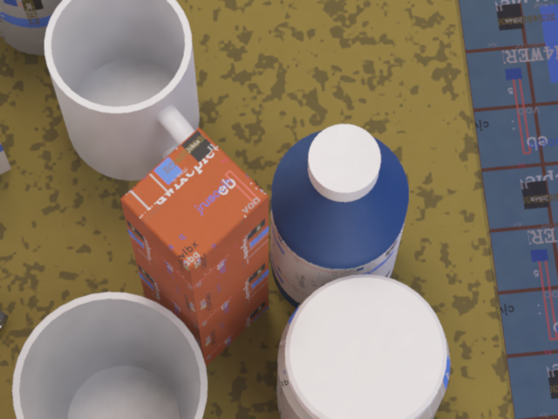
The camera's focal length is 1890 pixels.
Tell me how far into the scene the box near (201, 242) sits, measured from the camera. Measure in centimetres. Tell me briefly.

74.9 centimeters.

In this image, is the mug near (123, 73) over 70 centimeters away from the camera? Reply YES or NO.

YES

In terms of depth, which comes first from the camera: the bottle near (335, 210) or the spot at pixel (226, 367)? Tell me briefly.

The bottle near (335, 210) is nearer the lens.

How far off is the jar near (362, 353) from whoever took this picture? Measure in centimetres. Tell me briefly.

Roughly 82.5 centimeters.

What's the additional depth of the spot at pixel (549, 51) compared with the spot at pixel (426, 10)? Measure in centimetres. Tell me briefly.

By about 80.7 centimeters.

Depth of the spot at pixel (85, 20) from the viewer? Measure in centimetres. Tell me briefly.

I'd estimate 90.4 centimeters.

